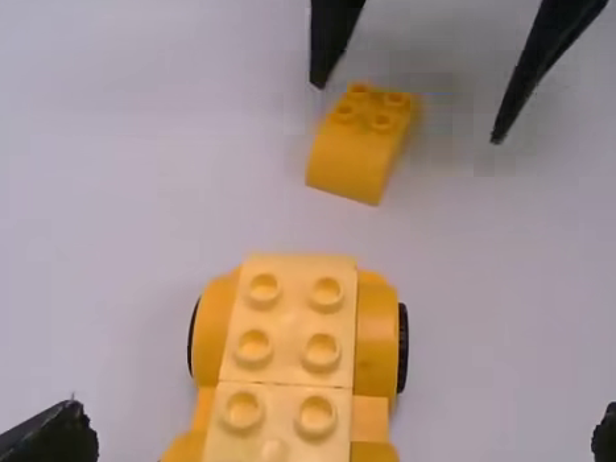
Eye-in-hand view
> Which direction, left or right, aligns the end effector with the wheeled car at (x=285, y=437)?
Left
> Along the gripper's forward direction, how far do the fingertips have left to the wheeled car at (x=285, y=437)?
1.2 centimetres
